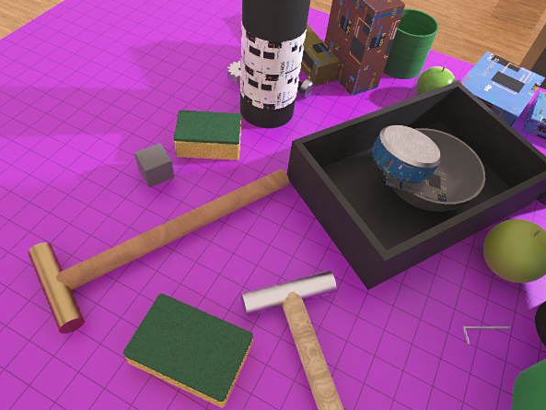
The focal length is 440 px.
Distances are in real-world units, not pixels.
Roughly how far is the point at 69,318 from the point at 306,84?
48.8 cm

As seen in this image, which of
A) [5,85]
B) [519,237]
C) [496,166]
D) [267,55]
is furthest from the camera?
[5,85]

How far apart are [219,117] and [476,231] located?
0.394 meters

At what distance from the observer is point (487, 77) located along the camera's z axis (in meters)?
0.717

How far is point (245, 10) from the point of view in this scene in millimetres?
565

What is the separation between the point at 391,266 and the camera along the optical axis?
52.0 centimetres

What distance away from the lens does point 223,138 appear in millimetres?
624

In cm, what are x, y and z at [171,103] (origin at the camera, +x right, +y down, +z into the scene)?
(-16.4, -16.4, 71.5)

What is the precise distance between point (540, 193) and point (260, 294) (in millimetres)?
428

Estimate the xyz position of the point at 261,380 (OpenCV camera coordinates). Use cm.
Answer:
(-1.2, 18.8, 47.5)

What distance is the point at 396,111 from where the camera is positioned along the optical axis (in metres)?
0.641

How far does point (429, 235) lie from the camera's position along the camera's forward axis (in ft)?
1.677

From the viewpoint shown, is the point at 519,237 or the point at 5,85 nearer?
the point at 519,237

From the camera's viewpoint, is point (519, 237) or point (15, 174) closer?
point (519, 237)

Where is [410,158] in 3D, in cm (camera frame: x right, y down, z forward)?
(16.8, -5.8, 54.4)

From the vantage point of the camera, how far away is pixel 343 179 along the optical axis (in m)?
0.645

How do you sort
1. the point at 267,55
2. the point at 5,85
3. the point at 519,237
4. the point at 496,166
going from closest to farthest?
1. the point at 519,237
2. the point at 267,55
3. the point at 496,166
4. the point at 5,85

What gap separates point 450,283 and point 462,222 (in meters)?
0.084

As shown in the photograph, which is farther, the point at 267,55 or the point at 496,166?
the point at 496,166

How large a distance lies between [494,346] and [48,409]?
48.9cm

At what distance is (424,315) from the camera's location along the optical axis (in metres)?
0.533

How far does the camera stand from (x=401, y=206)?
0.624 metres

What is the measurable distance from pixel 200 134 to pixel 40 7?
7.008ft
